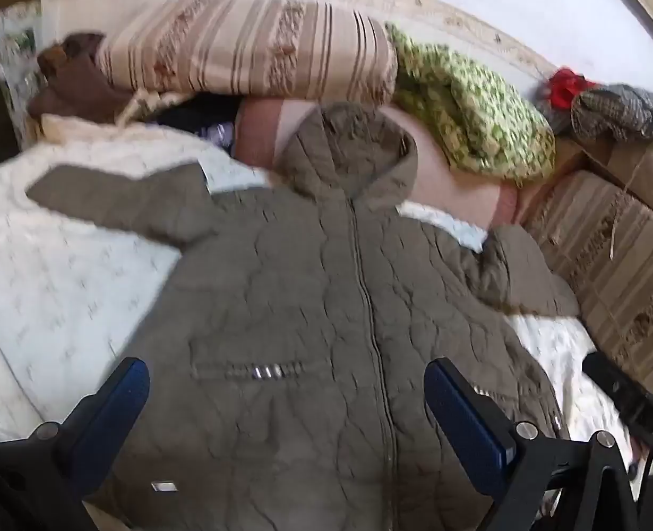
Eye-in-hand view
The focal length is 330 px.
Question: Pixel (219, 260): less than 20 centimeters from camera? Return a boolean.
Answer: false

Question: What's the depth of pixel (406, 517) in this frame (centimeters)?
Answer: About 21.2 centimeters.

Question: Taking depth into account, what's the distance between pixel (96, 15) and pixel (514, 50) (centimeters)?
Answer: 147.4 centimeters or so.

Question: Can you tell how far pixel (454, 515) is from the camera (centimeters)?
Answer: About 21.4 centimeters from the camera.

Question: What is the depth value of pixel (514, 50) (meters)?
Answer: Depth: 0.832 meters.

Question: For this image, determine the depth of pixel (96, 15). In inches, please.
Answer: The depth is 26.1 inches.

